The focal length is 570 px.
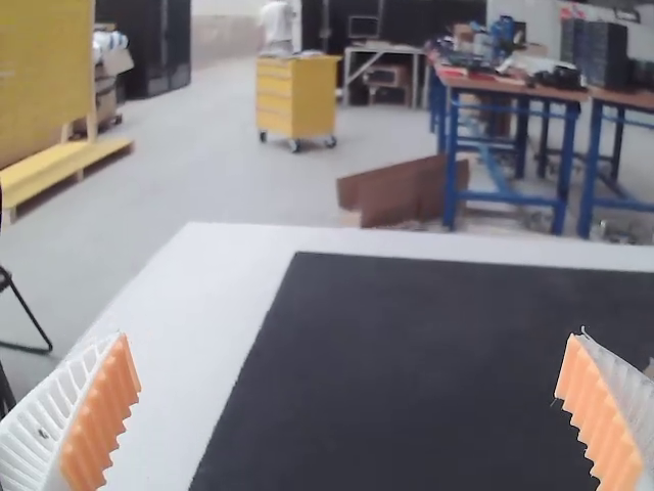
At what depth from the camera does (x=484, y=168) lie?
13.580ft

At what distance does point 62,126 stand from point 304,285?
4835mm

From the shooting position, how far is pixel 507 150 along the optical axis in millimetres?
4600

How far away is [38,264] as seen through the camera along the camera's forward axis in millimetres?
2606

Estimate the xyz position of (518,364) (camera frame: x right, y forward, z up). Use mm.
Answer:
(212, 683, -139)

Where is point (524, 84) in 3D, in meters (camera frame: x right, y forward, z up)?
(0.947, 2.851, 0.943)

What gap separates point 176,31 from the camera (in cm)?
730.5

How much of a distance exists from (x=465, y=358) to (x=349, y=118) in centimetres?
597.6

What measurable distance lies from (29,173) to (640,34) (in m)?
5.58

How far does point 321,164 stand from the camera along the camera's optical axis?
4.48m

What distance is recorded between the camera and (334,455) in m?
0.53

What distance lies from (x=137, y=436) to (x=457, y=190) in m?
2.90

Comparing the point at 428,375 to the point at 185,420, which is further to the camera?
the point at 428,375

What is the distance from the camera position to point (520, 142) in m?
4.33

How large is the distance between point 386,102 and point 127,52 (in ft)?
12.11

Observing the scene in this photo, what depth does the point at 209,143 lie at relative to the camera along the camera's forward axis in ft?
16.82

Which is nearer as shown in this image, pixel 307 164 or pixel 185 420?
pixel 185 420

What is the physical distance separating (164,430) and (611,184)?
3720 millimetres

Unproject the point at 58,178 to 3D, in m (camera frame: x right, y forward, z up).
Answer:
(-2.212, 3.675, 0.582)

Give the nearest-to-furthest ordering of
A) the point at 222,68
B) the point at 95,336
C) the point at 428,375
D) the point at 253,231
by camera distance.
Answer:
the point at 428,375
the point at 95,336
the point at 253,231
the point at 222,68

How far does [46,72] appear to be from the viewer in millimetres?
4016

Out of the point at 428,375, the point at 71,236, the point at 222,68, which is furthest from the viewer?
the point at 222,68

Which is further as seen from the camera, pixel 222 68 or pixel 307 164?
pixel 222 68
